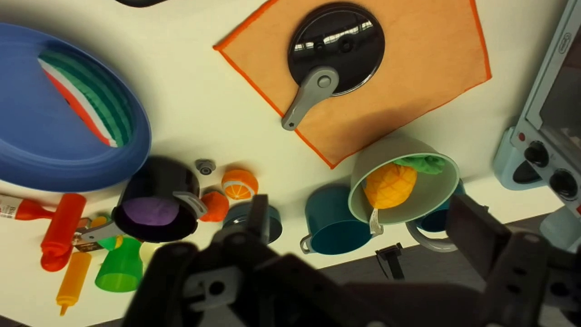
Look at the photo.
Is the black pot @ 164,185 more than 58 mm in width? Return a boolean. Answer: true
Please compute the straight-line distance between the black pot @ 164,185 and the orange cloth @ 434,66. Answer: That's roughly 407 mm.
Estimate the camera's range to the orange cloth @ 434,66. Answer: I'd estimate 451 mm.
